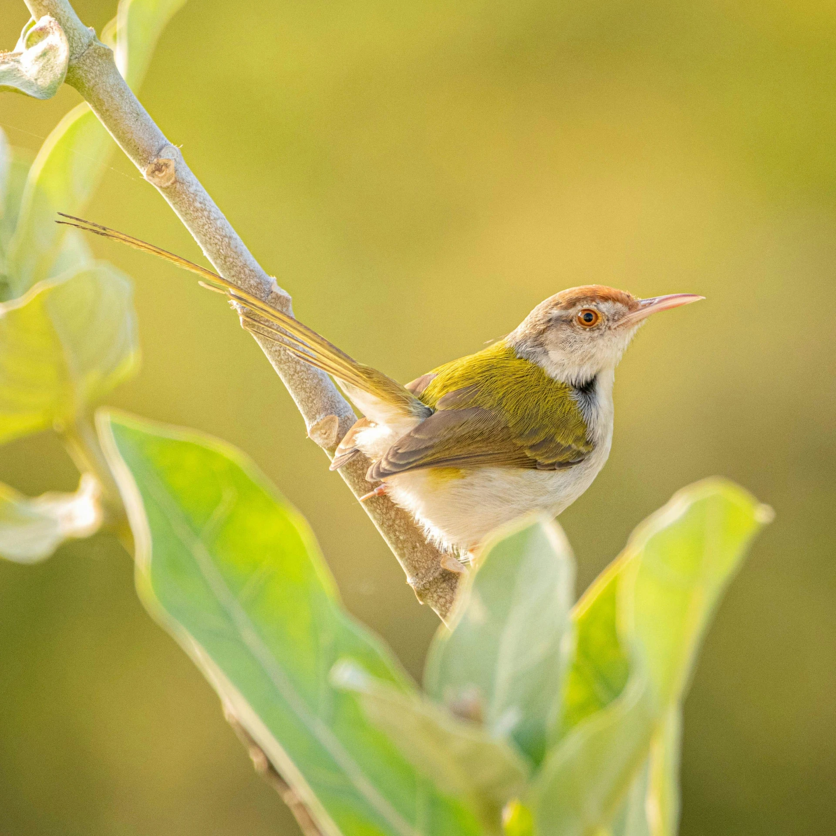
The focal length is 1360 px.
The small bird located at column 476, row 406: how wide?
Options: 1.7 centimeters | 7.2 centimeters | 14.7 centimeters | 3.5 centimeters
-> 3.5 centimeters
